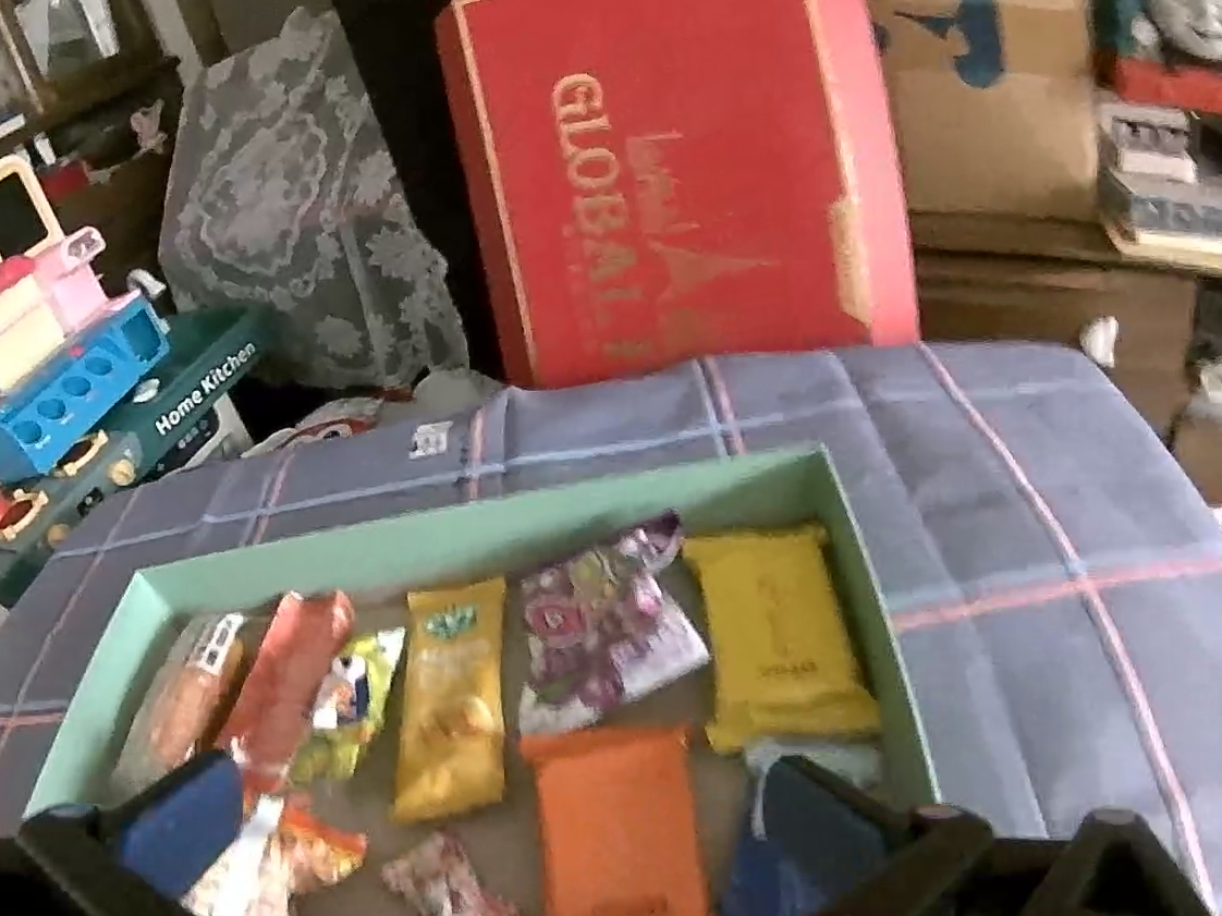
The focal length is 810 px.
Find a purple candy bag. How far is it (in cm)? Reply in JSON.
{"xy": [596, 642], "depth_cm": 33.9}
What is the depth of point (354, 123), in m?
0.900
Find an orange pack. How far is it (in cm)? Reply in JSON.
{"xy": [618, 849], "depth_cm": 27.2}
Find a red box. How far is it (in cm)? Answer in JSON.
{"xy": [677, 151], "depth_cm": 53.4}
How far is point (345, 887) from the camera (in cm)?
31.1
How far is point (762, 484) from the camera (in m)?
0.361
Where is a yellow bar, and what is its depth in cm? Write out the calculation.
Pixel: (454, 707)
Edges: (401, 700), (502, 700)
Apparent size = 502 - 401 = 101 px
Real size: about 4.7 cm
Distance = focal length * real size / apparent size = 810 * 4.7 / 101 = 37.7 cm
